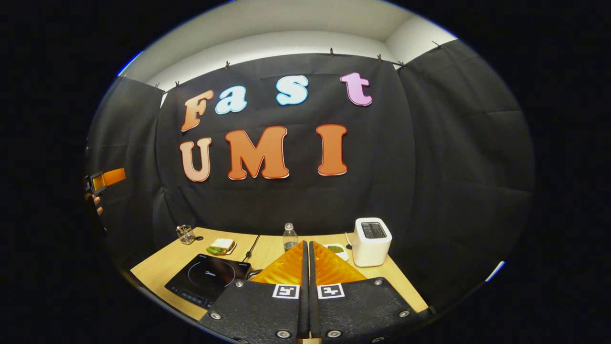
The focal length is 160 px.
| the small dish at pixel (335, 248) camera depth | 0.602 m |
| proximity winner the white toaster at pixel (371, 240) vs the sandwich at pixel (220, 246) | The white toaster |
| line length the small dish at pixel (335, 248) to the sandwich at pixel (220, 246) | 0.535 m |
| the white toaster at pixel (371, 240) distance from the point at (351, 247) | 0.210 m |
